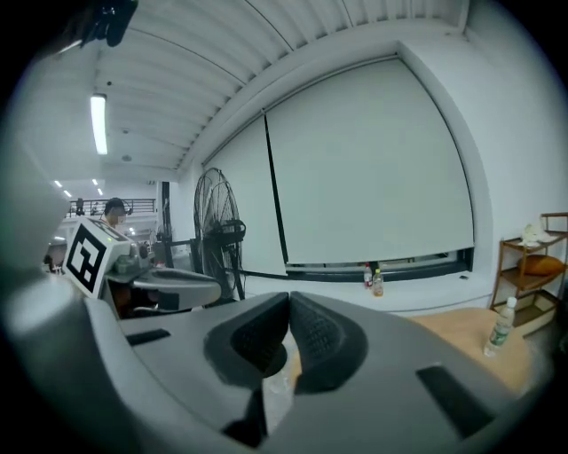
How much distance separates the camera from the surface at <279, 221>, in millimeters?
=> 1446 millimeters.
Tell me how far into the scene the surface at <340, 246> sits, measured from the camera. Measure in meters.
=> Somewhere near 1.134 meters.
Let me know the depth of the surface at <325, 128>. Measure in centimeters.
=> Somewhere near 109.9 centimeters.
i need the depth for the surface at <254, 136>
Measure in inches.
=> Depth: 62.0 inches.
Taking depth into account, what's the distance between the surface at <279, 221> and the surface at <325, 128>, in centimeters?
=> Somewhere around 105.6 centimeters.
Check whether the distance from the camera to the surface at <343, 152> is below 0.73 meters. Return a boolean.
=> False
